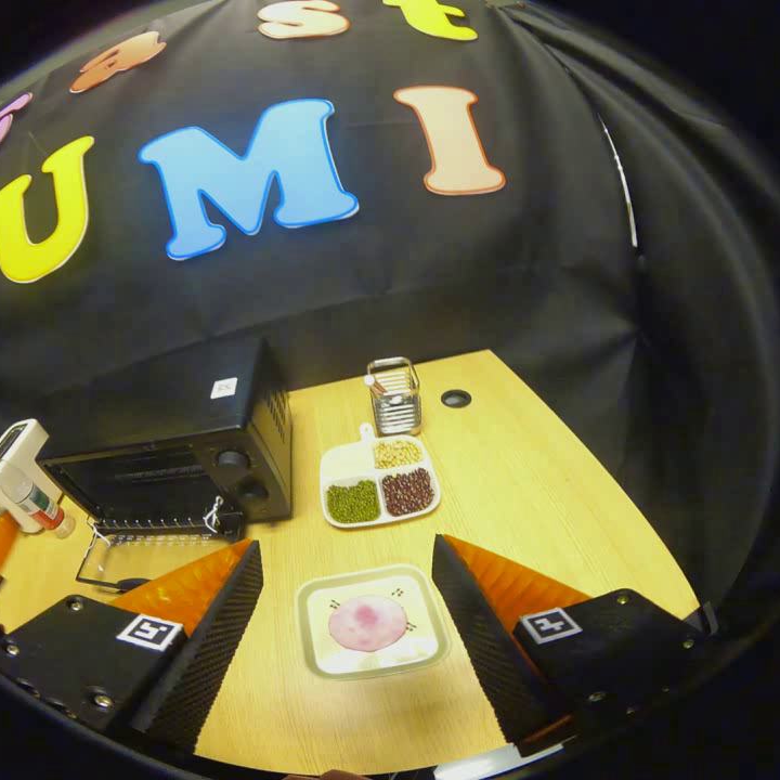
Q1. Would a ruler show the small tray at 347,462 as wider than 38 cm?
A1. no

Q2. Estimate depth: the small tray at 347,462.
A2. 51.2 cm

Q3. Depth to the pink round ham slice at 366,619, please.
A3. 29.6 cm

